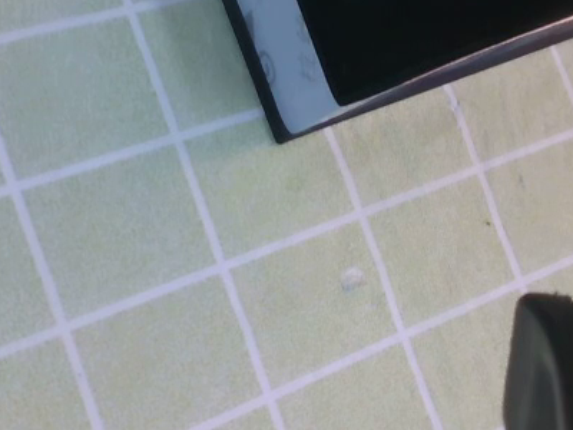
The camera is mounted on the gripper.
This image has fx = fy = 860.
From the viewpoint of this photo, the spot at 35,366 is 22.4 centimeters away.
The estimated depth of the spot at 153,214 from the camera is 24.1 centimeters.
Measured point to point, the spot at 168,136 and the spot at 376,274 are 7.6 centimeters apart.
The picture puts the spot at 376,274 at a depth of 26.4 centimeters.
